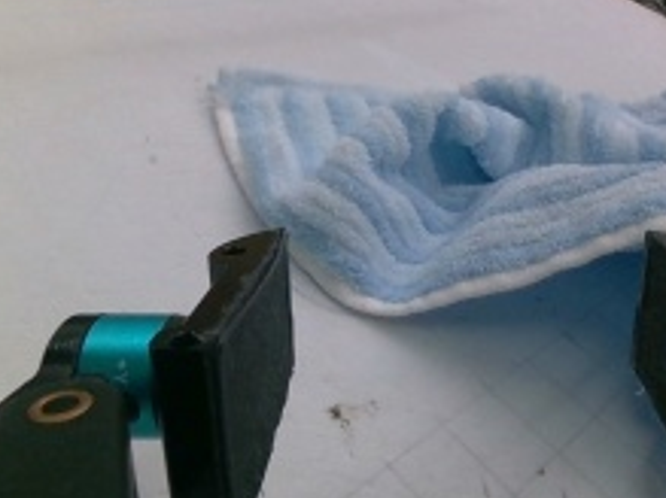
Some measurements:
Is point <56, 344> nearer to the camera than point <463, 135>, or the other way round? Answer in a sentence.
Point <56, 344> is closest.
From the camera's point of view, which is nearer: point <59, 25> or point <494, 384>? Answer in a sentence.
Point <494, 384> is closer.
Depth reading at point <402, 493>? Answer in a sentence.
Point <402, 493> sits about 147 mm away.
